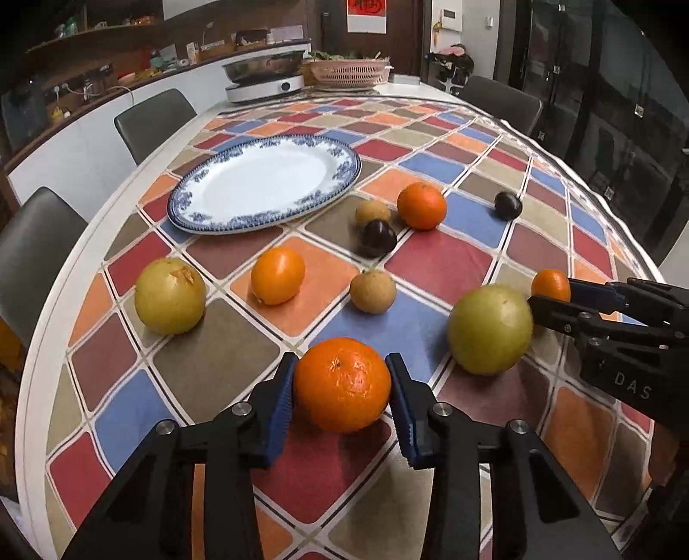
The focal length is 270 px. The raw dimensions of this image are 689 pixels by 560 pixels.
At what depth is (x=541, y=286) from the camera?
135mm

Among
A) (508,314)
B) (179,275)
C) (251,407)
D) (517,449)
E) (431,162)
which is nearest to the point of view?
(517,449)

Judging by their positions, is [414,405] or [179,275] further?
[179,275]

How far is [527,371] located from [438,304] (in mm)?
74

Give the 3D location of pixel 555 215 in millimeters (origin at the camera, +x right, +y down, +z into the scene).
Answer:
(257, -93, 232)

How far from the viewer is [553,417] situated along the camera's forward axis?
0.11 metres

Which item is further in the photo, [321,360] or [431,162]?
[431,162]

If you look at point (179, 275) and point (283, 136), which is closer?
point (179, 275)

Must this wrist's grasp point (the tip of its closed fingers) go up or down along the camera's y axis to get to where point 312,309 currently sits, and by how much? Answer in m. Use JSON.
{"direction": "up", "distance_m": 0.024}

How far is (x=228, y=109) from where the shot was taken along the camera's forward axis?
57.4cm

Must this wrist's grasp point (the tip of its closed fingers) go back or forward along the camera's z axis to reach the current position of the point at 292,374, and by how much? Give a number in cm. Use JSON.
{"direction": "back", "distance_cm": 3.2}

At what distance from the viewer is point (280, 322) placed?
0.514 feet

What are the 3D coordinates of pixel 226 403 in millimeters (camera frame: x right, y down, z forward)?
(-62, 60, 125)

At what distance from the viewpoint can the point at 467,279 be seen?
173 millimetres

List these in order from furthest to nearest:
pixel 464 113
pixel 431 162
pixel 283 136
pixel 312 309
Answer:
pixel 464 113
pixel 283 136
pixel 431 162
pixel 312 309

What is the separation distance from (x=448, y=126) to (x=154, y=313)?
526 millimetres

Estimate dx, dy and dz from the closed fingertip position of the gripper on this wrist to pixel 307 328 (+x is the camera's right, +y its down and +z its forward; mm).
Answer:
(-20, -14, 23)

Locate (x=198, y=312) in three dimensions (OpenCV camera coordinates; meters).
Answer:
(-0.087, 0.012, 0.143)

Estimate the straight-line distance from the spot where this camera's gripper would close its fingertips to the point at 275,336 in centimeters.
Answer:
4.4

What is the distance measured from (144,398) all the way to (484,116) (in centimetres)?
82.6

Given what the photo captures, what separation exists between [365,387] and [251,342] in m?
0.09

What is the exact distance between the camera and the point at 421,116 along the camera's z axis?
0.43m

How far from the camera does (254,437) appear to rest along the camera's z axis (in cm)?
6.6

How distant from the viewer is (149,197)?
27.4 centimetres

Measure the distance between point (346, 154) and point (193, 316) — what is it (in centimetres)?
23.7

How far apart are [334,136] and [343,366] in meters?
0.36

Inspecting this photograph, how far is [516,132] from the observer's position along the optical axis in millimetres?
450
